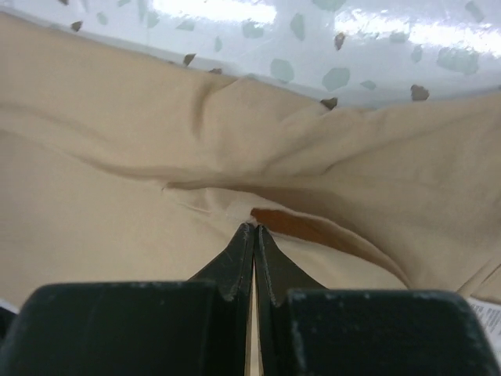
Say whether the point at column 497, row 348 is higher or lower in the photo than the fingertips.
Lower.

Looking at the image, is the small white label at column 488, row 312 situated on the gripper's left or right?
Right.

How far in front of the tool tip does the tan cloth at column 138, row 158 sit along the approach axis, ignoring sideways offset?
3.6 in.

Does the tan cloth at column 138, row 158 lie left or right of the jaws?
Left.

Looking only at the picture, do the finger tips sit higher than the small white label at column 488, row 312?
Yes.

